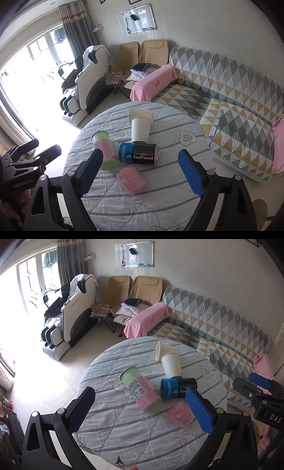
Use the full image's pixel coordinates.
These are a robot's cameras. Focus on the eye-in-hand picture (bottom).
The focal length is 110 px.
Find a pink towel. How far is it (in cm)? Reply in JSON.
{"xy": [145, 319], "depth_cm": 97.9}
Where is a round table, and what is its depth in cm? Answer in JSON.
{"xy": [124, 439], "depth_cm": 23.4}
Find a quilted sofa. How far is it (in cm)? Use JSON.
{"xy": [221, 324], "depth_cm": 94.0}
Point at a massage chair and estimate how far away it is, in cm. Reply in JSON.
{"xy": [74, 317], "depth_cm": 133.0}
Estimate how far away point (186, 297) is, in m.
1.077
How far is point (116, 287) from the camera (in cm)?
159.6
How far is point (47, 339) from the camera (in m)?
1.195
